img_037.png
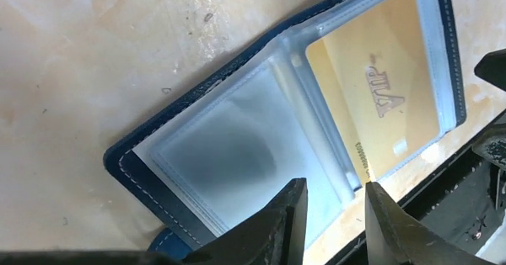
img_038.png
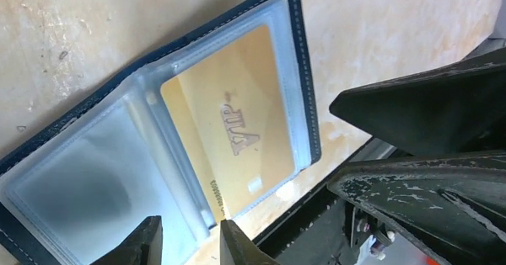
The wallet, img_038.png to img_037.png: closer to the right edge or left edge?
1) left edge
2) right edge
2

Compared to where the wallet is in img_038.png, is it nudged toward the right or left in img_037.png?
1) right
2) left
1

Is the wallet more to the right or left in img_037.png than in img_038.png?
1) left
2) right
2

